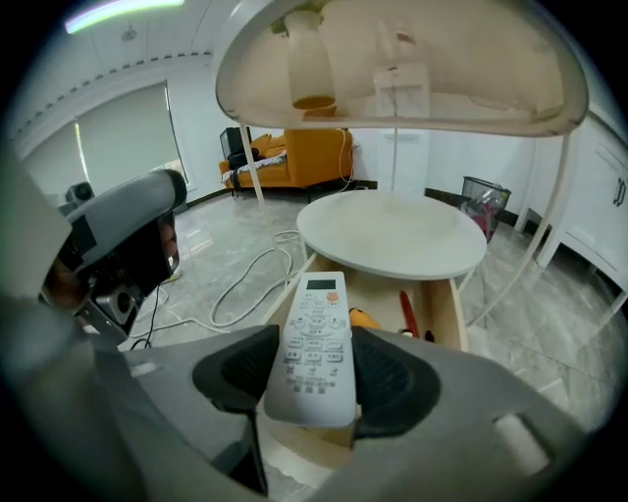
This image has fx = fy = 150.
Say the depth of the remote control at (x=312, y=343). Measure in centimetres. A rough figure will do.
Looks like 9 cm.
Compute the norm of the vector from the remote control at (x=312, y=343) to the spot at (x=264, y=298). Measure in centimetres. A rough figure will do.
I get 35 cm.
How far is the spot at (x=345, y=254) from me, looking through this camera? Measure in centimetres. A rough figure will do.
I'd say 21 cm.
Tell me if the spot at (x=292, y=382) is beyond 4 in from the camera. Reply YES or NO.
NO.
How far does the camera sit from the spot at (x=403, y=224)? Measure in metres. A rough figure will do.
Roughly 0.28 m.
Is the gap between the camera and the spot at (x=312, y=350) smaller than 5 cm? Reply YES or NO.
NO.
